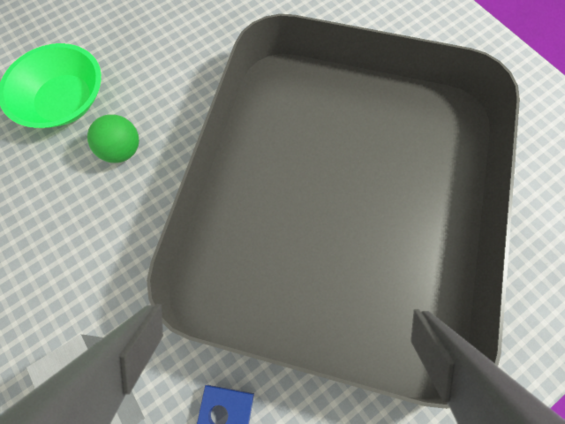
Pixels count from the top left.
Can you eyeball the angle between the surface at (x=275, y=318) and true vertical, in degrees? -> 90°.
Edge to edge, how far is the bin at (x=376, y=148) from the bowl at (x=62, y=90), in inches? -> 4.6 inches.
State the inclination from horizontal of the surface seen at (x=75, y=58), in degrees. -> 55°.
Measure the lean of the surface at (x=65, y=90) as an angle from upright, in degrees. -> 90°.
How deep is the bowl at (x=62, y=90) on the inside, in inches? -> 0.8 inches.
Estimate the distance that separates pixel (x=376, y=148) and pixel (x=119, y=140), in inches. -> 8.9 inches.
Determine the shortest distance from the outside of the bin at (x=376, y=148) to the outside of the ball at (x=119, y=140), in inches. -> 2.5 inches.
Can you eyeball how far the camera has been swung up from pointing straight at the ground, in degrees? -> 21°.
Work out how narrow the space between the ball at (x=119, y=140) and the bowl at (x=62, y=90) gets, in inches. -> 0.7 inches.
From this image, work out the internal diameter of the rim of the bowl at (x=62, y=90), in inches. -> 3.4 inches.
